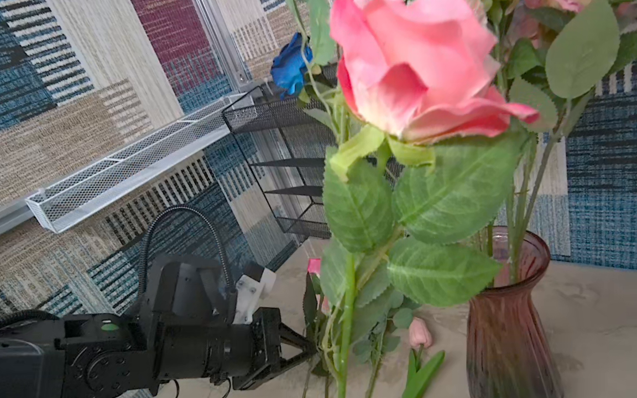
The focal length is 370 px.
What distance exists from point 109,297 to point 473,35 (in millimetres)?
781

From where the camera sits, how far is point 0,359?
0.925ft

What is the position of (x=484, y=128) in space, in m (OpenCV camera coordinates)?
(0.064, -0.025, 0.144)

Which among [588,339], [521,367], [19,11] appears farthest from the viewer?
[19,11]

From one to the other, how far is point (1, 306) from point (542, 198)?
2.970ft

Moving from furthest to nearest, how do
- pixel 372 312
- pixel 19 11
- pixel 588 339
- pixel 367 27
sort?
pixel 19 11 → pixel 588 339 → pixel 372 312 → pixel 367 27

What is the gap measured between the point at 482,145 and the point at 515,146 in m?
0.014

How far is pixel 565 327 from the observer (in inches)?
20.55

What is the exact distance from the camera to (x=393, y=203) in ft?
0.568

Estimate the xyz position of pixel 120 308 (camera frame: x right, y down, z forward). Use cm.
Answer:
(-39.4, 20.4, 73.0)

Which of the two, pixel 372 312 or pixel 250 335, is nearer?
pixel 372 312

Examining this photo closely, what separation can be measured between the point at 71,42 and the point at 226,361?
23.37 inches

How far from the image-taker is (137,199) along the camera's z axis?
2.469 feet

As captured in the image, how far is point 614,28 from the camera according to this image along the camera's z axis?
27.6 cm

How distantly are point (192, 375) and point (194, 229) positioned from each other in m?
0.481

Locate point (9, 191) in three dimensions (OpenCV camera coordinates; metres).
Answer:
(-0.501, -0.010, 0.605)

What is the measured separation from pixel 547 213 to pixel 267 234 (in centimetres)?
64.5

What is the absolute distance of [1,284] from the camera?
59.7 cm

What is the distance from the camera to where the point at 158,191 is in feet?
2.577

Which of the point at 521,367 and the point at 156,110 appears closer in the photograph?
the point at 521,367

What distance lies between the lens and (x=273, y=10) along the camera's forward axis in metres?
0.756

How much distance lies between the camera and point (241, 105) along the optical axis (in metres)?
0.817

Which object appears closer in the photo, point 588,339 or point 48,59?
point 588,339
